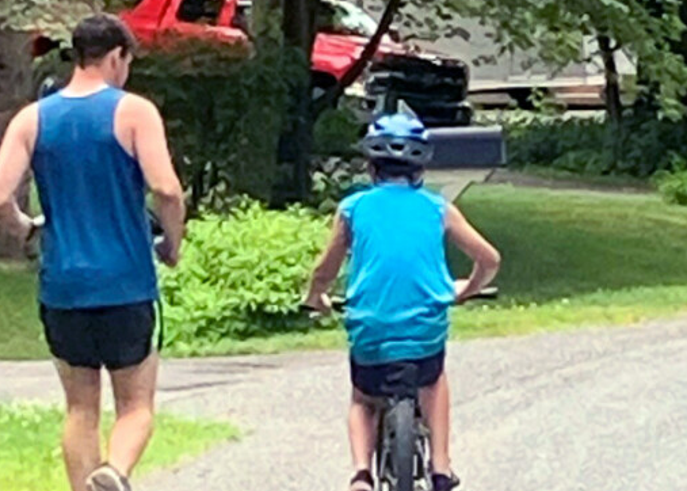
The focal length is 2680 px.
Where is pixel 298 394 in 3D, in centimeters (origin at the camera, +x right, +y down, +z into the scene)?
(-25, 83, 1495)

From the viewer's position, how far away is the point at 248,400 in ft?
48.1

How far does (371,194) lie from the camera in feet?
30.0

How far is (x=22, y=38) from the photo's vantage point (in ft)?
83.3

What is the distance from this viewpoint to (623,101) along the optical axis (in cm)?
3804

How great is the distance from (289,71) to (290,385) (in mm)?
10093

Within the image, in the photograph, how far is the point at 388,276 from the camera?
899 cm

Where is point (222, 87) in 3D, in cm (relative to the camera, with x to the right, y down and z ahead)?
(-112, -147, 2497)

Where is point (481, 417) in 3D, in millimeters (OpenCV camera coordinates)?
(709, 880, 13787)

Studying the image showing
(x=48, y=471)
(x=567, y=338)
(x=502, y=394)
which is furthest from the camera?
(x=567, y=338)

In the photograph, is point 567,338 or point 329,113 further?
point 329,113

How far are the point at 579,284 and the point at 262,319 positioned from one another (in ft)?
20.8

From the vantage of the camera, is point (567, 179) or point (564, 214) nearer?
point (564, 214)

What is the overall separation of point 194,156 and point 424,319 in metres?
16.3

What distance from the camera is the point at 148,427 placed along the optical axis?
360 inches

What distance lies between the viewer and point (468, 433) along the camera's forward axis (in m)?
13.1

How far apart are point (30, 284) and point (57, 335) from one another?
624 inches

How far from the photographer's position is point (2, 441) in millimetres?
12668

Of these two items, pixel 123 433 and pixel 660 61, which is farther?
pixel 660 61

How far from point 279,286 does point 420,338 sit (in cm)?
1124

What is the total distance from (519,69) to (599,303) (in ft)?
99.2

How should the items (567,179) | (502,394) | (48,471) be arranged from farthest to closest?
(567,179), (502,394), (48,471)

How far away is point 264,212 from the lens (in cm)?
2170
